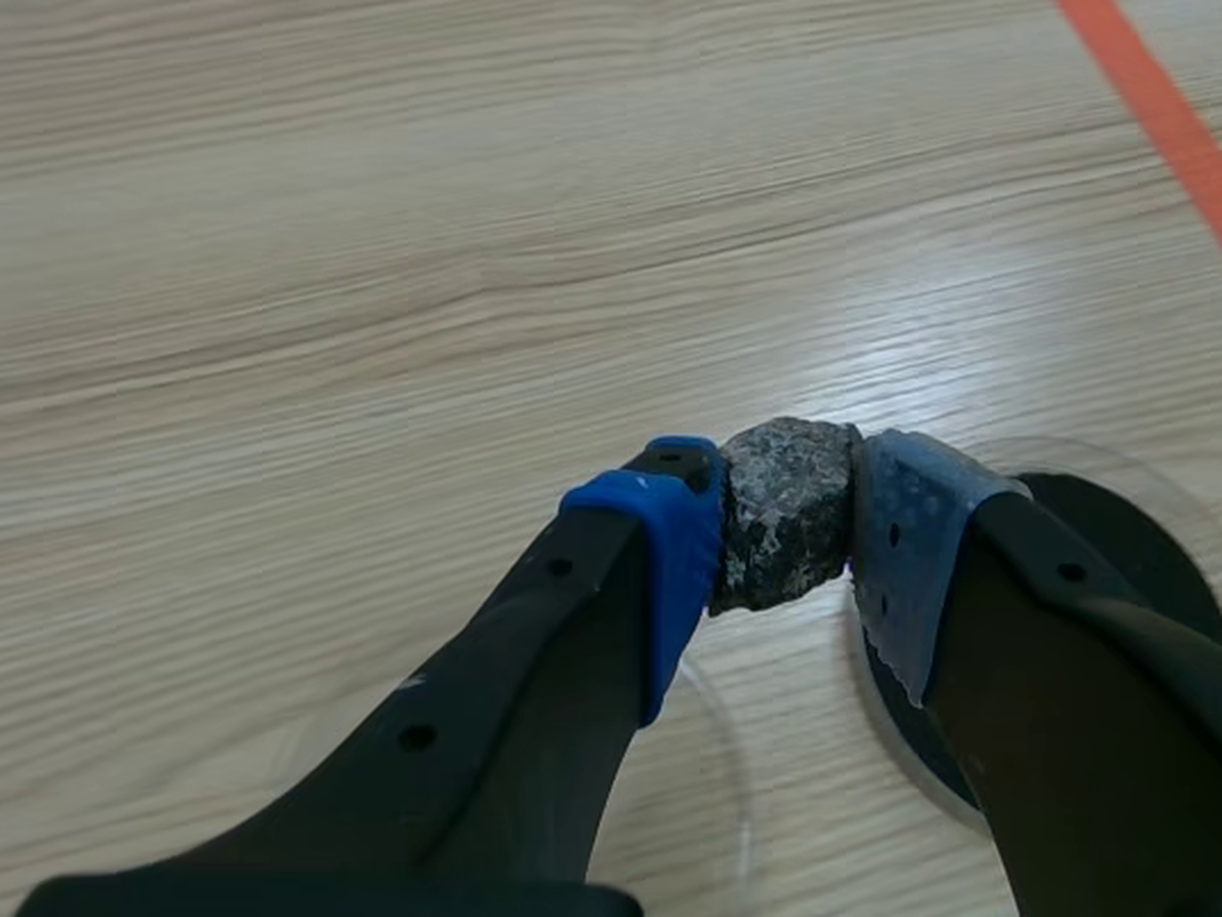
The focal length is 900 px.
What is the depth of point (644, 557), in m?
0.111
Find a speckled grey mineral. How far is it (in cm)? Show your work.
Location: (785, 512)
Endpoints: (779, 603), (792, 419)
Size in the image = √((792 − 779)² + (603 − 419)²) = 184 px
Physical size ≈ 2.8 cm
Depth = focal length × physical size ÷ size in the image = 900 × 2.8 ÷ 184 = 13.7 cm
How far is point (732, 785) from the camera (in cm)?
17.6
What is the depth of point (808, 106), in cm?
26.2
